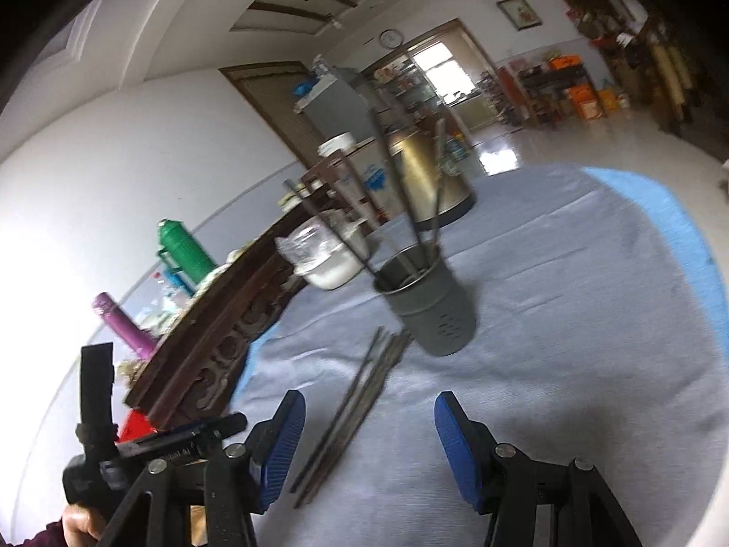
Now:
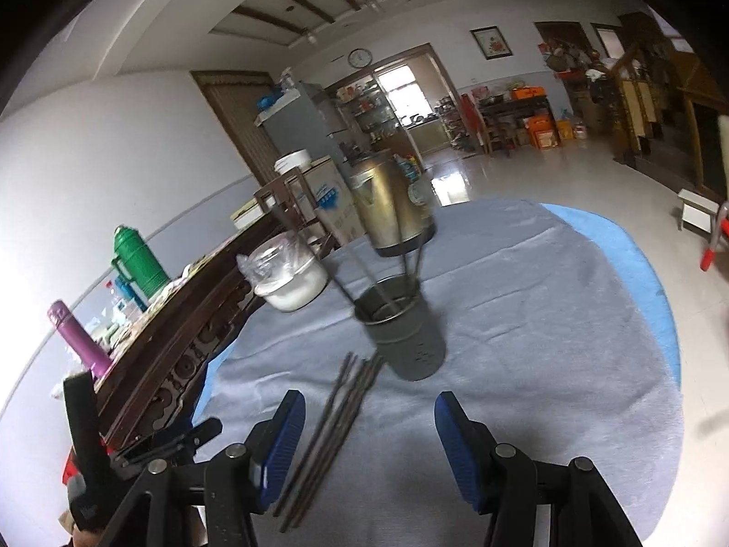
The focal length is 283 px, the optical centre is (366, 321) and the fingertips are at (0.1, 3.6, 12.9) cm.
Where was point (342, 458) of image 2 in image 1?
[361, 435]
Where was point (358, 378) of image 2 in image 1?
[385, 354]
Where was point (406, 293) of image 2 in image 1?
[426, 261]
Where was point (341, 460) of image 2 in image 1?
[360, 438]
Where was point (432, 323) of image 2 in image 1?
[462, 294]
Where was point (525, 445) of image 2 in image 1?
[551, 435]
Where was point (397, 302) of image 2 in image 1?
[421, 272]
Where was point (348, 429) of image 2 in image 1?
[371, 407]
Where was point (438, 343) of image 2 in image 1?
[467, 315]
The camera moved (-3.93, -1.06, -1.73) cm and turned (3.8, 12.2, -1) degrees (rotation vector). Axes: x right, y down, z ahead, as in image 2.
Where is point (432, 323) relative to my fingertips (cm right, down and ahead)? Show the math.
Same point in image 1: (462, 294)
Lens distortion: small
With the camera's turn undone = (462, 294) rotated by (-3.8, -12.2, 1) degrees = (398, 315)
Parallax in x = 398 − 432 = -34 px
Pixels from centre = 398 − 366 = 32 px
Depth = (focal length × move right − pixels from centre × move ahead) / parallax = (283 × (-3.93) − 32 × (-1.73)) / (-34) = (-1112.19 − (-55.36)) / (-34) = -1056.83 / (-34) = 31.1 cm
Right of the camera = (x − centre x) × depth / focal length = (432 − 366) × 31.1 / 283 = 7.3 cm
Down from the camera = (y − centre y) × depth / focal length = (323 − 321) × 31.1 / 283 = 0.2 cm
Offset = (right, down, depth) − fingertips = (7.3, 0.2, 31.1) − (0.1, 3.6, 12.9) = (7.2, -3.4, 18.2) cm
Between the fingers? no
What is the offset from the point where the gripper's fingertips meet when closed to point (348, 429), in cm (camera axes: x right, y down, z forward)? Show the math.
Same point in image 1: (371, 407)
Lens distortion: small
With the camera's turn undone = (371, 407) rotated by (-3.8, -12.2, 1) degrees = (308, 430)
Parallax in x = 308 − 348 = -40 px
Pixels from centre = 308 − 366 = -58 px
Depth = (focal length × move right − pixels from centre × move ahead) / parallax = (283 × (-3.93) − (-58) × (-1.73)) / (-40) = (-1112.19 − 100.34) / (-40) = -1212.53 / (-40) = 30.3 cm
Right of the camera ≈ -2.0 cm
Down from the camera ≈ 12.2 cm
Offset = (right, down, depth) − fingertips = (-2.0, 12.2, 30.3) − (0.1, 3.6, 12.9) = (-2.1, 8.6, 17.4) cm
Between the fingers? no
